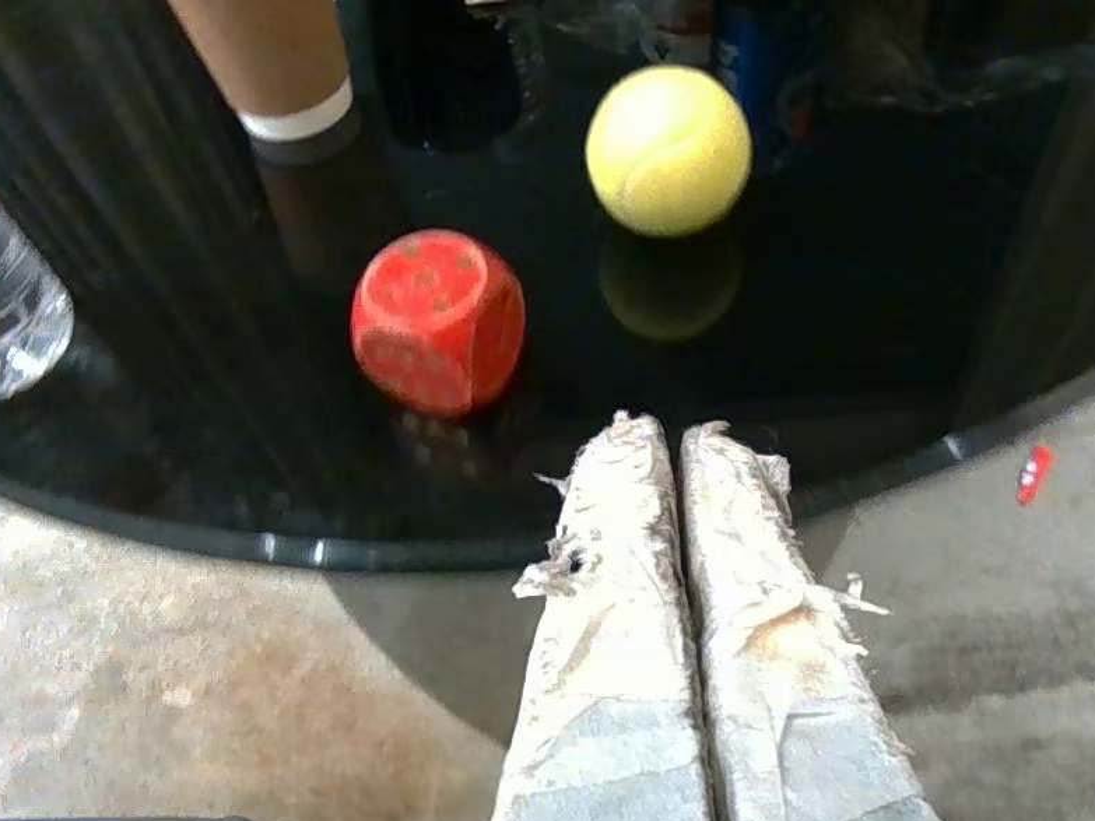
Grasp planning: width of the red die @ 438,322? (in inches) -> Somewhere near 2.5in.
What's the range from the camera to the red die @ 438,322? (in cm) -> About 30.9cm.
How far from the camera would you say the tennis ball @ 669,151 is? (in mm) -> I'd estimate 341mm.
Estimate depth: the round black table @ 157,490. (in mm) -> I'd estimate 342mm.
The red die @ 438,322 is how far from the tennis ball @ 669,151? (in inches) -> Roughly 4.5in in a straight line.
